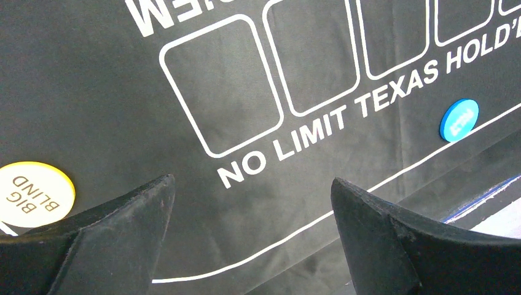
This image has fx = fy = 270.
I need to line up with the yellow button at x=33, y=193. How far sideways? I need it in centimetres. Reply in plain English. 15.0 centimeters left or so.
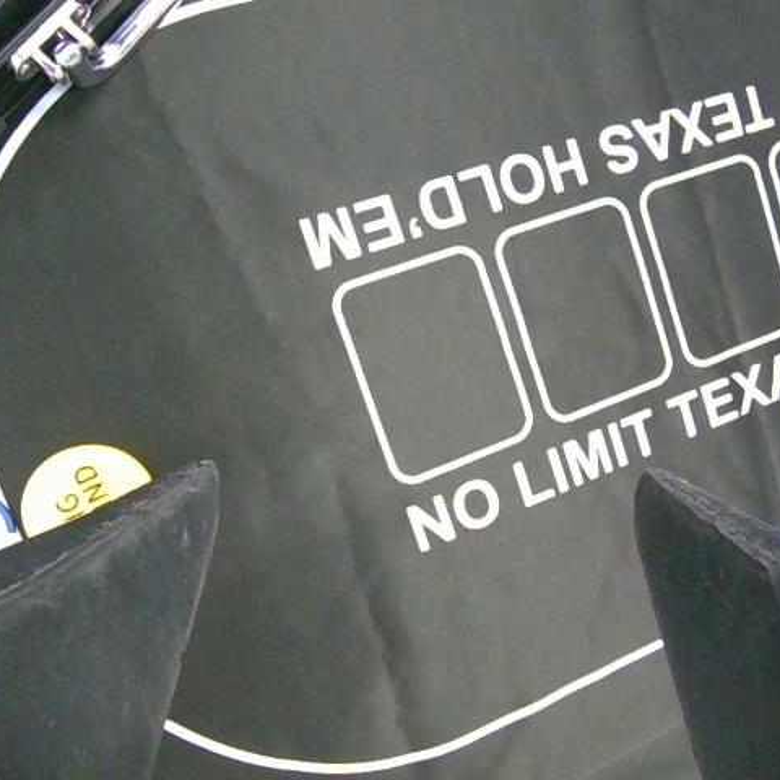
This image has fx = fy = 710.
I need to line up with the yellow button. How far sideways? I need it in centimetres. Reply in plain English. 13.7 centimeters left or so.
